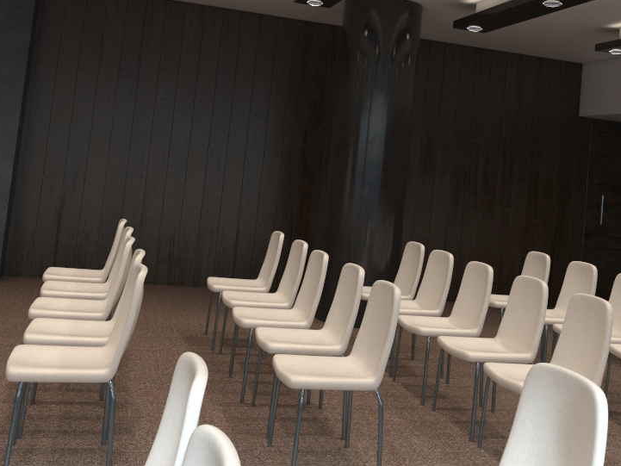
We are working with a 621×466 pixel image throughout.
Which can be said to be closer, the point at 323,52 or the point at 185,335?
the point at 185,335

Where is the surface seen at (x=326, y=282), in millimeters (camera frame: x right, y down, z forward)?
(149, 465, 7390)

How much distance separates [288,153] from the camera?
8707 mm

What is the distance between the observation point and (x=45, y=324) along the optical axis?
13.6 ft

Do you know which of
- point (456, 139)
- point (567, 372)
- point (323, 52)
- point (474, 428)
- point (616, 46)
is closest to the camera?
point (567, 372)

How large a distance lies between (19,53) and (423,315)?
4.79m

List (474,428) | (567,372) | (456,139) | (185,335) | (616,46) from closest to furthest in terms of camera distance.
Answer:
(567,372) → (474,428) → (185,335) → (616,46) → (456,139)

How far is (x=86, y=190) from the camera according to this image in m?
8.16

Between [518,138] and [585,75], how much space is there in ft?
4.11

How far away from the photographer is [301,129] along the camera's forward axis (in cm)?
871

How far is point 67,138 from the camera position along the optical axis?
26.4ft

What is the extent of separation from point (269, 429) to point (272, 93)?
5.12 meters

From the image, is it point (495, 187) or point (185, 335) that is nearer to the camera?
point (185, 335)

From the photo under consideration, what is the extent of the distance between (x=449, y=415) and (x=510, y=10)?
332 centimetres

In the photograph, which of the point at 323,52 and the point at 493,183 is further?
the point at 493,183

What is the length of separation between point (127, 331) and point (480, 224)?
265 inches

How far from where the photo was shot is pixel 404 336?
7.12m

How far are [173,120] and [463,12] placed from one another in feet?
11.0

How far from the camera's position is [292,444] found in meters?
4.14

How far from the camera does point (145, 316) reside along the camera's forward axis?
6.82m

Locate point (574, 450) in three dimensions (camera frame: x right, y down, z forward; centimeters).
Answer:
(76, 62, 232)

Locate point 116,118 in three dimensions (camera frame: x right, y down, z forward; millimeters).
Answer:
(-2116, -1242, 8155)

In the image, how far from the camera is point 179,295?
800 cm
